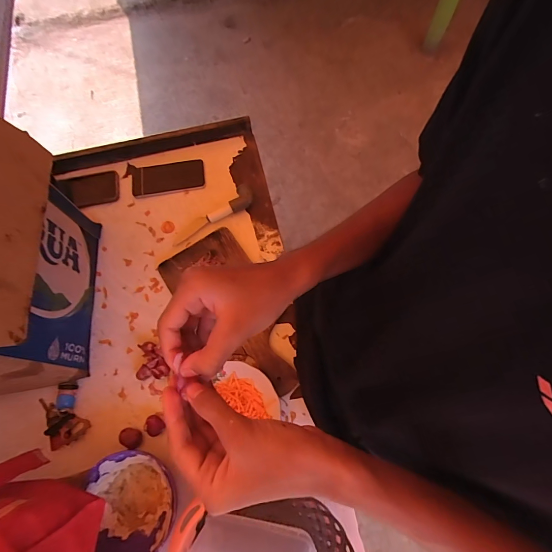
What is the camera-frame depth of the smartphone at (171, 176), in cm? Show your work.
Edges: (131, 181), (204, 174)
Actual span across the view ≈ 16.7 cm
Span in the image = √((204 − 131)² + (181 − 174)²) = 73 px
Focal length ≈ 340 px
Depth = focal length × actual span ÷ span in the image = 340 × 16.7 ÷ 73 = 77.8 cm
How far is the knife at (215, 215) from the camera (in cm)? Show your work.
Edges: (175, 247), (249, 188)
Actual span across the view ≈ 20.3 cm
Span in the image = √((249 − 175)² + (247 − 188)²) = 95 px
Depth = focal length × actual span ÷ span in the image = 340 × 20.3 ÷ 95 = 72.7 cm
